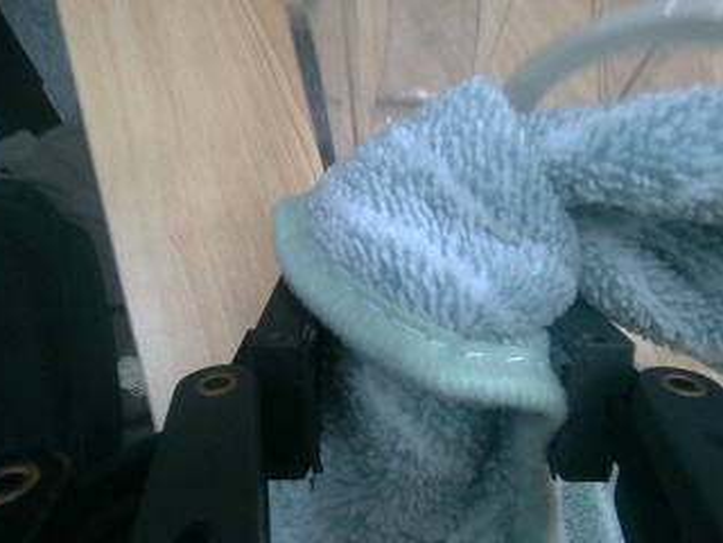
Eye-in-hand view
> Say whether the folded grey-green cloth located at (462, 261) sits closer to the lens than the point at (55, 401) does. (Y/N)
Y
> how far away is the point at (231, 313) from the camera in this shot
18.5cm
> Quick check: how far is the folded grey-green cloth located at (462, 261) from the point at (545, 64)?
17.7cm
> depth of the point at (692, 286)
7.9cm
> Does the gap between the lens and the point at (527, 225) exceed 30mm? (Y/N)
Y
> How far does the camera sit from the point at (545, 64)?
21.4cm
